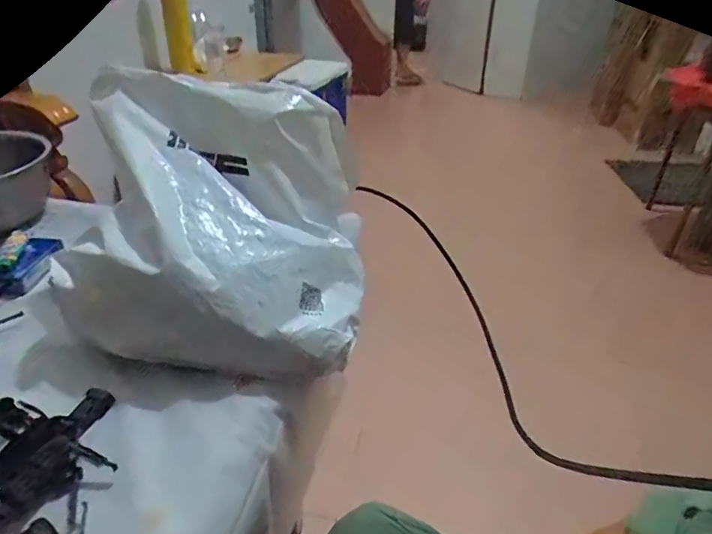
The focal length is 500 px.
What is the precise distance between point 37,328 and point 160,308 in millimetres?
150

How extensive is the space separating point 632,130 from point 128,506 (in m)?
0.39

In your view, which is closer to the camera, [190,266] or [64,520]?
[64,520]

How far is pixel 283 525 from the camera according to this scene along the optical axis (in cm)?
45.6

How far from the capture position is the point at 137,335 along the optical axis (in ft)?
1.48

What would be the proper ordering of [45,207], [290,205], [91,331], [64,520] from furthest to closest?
[45,207], [290,205], [91,331], [64,520]

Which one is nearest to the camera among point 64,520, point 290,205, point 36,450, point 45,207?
point 64,520

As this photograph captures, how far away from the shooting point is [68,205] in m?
0.73

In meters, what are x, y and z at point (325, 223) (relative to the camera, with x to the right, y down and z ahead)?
(-0.034, -0.048, 0.552)

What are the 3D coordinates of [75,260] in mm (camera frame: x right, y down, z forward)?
(-252, -6, 448)

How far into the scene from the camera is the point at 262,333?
0.43 meters

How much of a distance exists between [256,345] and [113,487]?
147 millimetres

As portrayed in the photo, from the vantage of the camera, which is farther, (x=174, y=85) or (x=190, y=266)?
(x=174, y=85)

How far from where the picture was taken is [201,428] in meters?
0.41

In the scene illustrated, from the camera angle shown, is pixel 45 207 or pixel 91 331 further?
pixel 45 207

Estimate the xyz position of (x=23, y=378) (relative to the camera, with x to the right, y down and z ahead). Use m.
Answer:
(-0.297, 0.099, 0.445)

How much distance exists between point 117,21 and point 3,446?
180.8cm

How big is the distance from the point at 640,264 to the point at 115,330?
0.45 metres

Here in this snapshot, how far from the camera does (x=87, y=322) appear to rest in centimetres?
44.9

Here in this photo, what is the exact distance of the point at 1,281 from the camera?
21.58 inches

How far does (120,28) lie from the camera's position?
177.7 centimetres

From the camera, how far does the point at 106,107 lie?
1.657 feet

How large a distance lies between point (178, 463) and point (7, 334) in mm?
246
